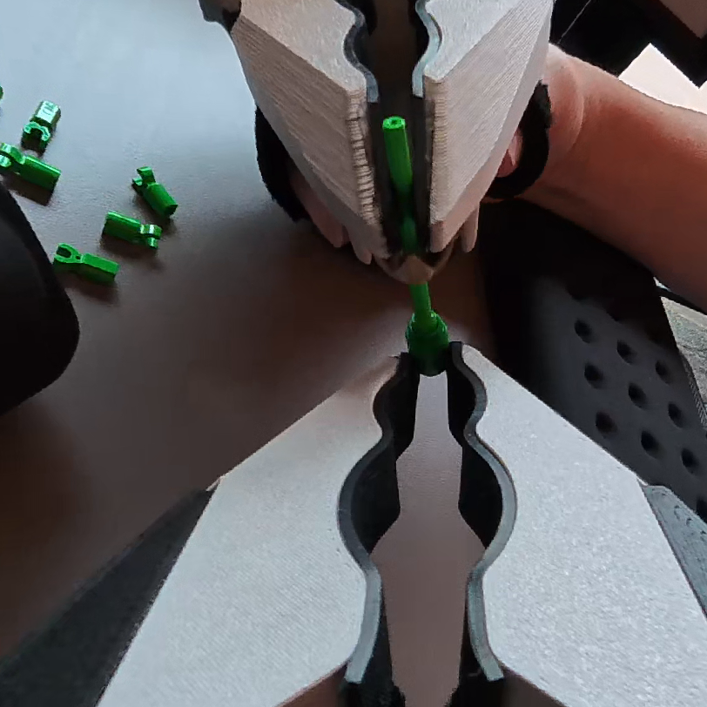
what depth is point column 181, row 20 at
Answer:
It's about 27 cm away.
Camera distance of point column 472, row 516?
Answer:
I'd estimate 11 cm.
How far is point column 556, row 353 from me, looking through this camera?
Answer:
It's 24 cm away.
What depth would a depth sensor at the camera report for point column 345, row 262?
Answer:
24 cm or so.
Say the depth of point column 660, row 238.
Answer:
Around 30 cm.
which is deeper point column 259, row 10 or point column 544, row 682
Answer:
Farther: point column 259, row 10
